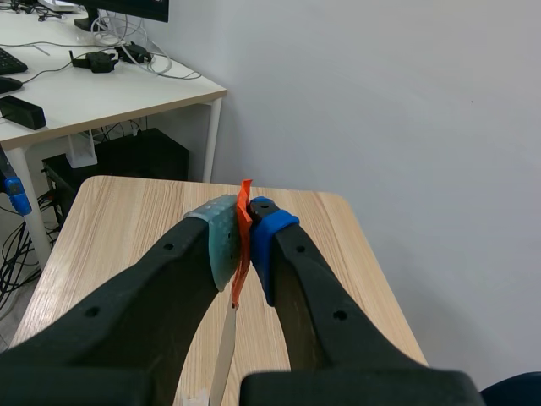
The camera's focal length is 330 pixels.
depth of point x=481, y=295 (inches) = 36
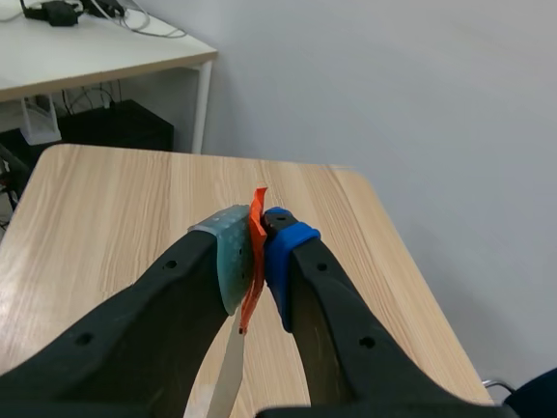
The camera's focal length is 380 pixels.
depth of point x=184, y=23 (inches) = 45
